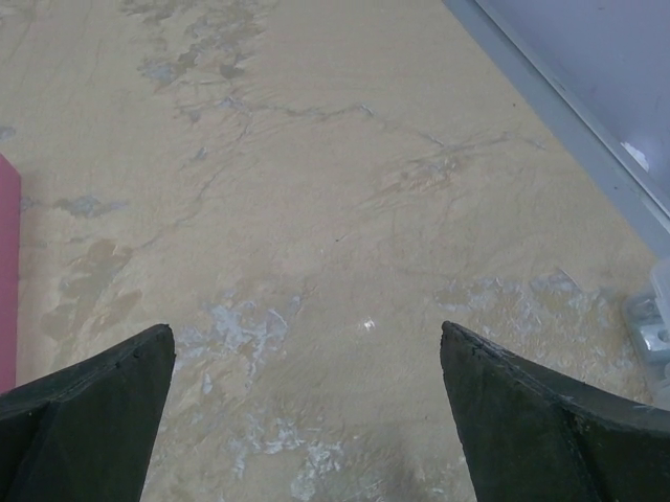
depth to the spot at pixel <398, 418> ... 19.5 centimetres.
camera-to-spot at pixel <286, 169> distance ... 27.0 centimetres.
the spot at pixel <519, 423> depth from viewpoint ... 9.3 centimetres.
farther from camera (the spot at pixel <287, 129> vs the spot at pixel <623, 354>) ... The spot at pixel <287, 129>.
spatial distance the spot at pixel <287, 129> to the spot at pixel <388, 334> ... 14.9 centimetres.
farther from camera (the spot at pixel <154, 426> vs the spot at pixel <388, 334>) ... The spot at pixel <388, 334>.
